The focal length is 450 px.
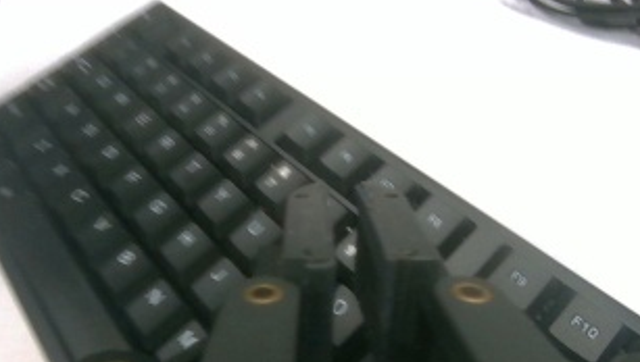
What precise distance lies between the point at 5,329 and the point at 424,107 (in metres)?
0.186

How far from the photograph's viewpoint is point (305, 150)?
0.529ft

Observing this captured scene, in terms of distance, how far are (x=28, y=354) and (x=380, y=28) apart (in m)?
0.209

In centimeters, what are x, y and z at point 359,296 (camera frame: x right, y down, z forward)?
(0.8, 2.4, 9.5)

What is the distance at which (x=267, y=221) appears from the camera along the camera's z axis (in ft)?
0.481

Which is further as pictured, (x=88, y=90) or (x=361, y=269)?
(x=88, y=90)

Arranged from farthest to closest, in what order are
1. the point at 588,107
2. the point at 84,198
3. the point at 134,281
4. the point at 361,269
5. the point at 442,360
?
1. the point at 588,107
2. the point at 84,198
3. the point at 134,281
4. the point at 361,269
5. the point at 442,360

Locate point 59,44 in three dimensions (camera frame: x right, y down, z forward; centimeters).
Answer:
(-15.3, -8.0, 26.0)

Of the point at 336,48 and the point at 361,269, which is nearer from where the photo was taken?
the point at 361,269

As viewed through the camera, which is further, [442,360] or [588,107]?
[588,107]

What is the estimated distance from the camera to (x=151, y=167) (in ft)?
0.565

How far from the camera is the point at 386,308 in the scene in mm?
77

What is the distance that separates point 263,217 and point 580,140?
0.126m

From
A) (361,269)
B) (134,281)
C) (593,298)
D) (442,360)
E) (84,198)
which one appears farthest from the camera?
(84,198)

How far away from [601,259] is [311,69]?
0.471 ft

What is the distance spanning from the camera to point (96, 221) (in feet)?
0.516

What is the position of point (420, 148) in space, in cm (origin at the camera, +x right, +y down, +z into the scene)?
(4.0, -1.3, 18.5)

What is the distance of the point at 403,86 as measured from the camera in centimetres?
20.8

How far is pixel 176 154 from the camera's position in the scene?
17.0 centimetres

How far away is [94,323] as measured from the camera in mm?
136

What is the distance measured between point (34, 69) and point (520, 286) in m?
0.266

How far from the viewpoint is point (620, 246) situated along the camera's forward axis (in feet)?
0.496

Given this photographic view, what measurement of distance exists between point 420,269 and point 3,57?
0.290 metres
